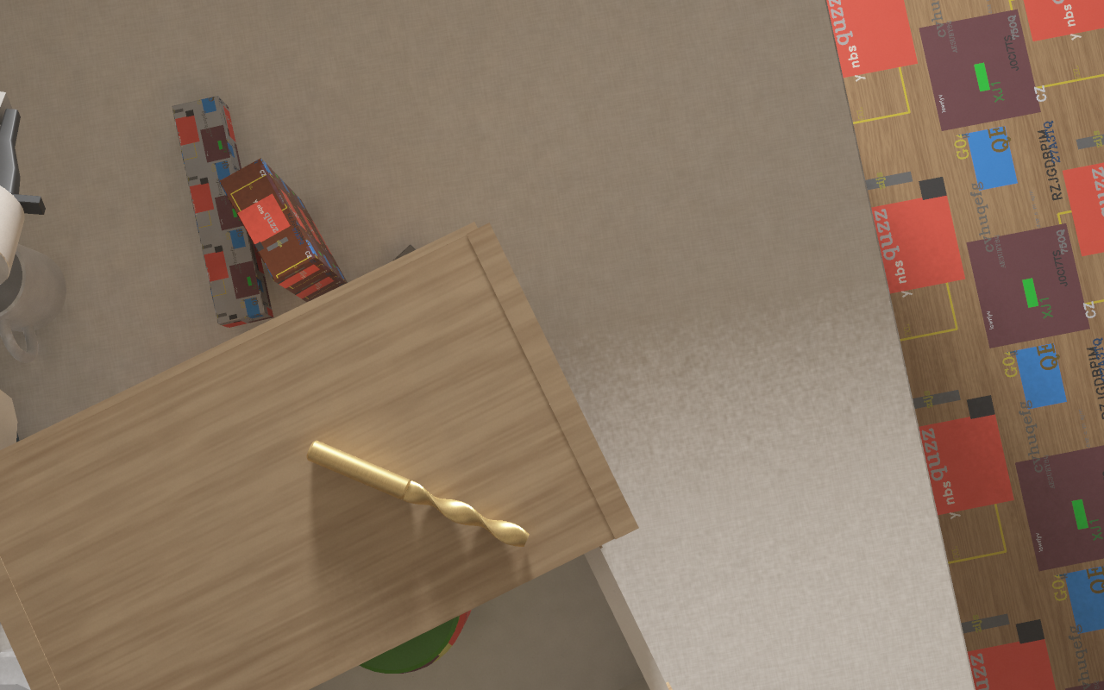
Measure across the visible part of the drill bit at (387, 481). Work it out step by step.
Physical size ≈ 10.5 cm
Edges: (309, 449), (526, 540)
Size in the image = √((526 - 309)² + (540 - 449)²) = 235 px
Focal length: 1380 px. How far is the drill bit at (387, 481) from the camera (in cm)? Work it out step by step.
Distance from the camera = focal length × physical size / size in the image = 1380 × 10.5 / 235 = 61.7 cm
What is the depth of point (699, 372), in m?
1.30
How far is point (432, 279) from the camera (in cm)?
63.2
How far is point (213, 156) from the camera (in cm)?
127.0
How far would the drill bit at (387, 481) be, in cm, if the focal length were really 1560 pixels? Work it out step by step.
Distance from the camera = focal length × physical size / size in the image = 1560 × 10.5 / 235 = 69.7 cm
